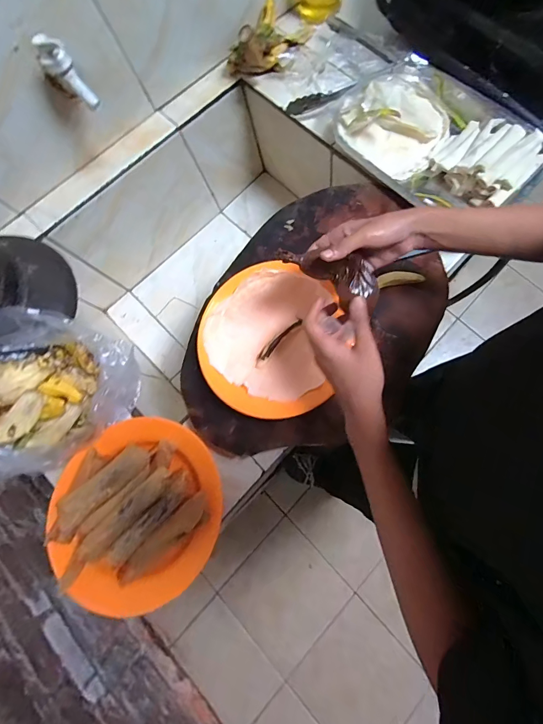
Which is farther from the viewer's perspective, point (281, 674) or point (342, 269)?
point (281, 674)

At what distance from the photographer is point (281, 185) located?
887 millimetres

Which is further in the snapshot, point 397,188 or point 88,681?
point 88,681

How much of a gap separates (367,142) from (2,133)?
0.550m

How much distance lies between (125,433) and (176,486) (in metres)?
0.108

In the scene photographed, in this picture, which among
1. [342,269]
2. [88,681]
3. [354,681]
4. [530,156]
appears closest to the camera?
[342,269]

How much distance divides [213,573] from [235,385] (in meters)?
0.967

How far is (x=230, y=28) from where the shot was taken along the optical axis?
1.899 feet

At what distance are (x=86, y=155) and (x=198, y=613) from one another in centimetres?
125.2

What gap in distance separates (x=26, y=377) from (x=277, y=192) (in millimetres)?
685

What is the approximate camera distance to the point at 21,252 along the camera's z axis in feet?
1.877

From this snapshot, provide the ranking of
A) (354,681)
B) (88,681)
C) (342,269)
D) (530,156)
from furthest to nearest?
(354,681)
(88,681)
(530,156)
(342,269)

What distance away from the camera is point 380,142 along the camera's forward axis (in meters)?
0.550

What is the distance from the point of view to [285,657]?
1.209 metres

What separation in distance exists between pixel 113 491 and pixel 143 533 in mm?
63

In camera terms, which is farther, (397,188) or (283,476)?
(283,476)

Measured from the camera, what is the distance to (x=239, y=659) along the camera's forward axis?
122.5 cm

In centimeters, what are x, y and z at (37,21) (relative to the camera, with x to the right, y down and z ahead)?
(-30.3, -45.1, 44.7)

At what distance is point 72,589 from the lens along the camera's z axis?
501mm

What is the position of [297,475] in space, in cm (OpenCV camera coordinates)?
(9.9, 33.3, 123.3)

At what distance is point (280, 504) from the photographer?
1260 millimetres

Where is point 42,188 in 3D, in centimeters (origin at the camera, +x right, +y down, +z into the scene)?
(-38.5, -30.8, 63.5)

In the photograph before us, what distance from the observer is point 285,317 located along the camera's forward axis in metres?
0.516
